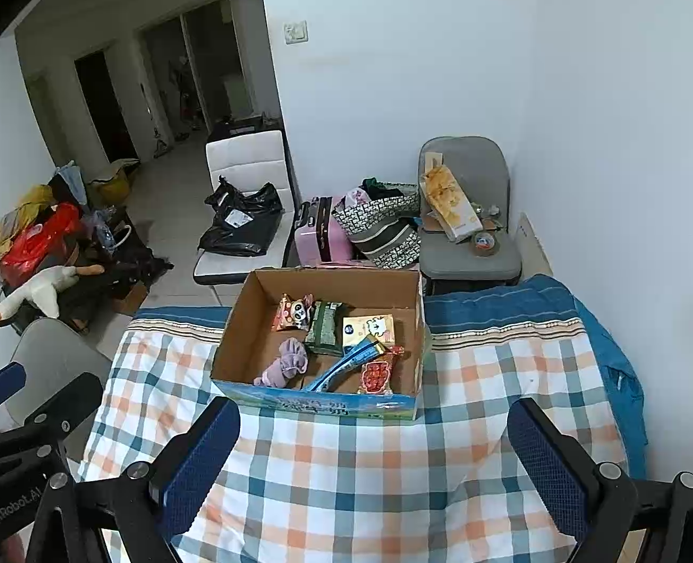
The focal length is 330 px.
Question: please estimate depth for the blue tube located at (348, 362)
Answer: 54.3 cm.

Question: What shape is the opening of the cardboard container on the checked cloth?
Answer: Its opening is roughly rectangular.

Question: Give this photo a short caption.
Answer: Robot grippers facing a box of small items

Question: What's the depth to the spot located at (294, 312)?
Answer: 62.6 cm.

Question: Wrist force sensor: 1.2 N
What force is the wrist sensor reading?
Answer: 1.2 N

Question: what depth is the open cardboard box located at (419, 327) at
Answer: 53.4 cm.

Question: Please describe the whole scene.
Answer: An open cardboard box holding several small packages and a soft purple item sits on a plaid cloth, with dark robot gripper parts at the lower edges. Behind it are two chairs with things on their seats, a pink suitcase and a patterned bag against a white wall. On the left there is a cluttered pile of belongings, and a hallway leads to dark doorways.

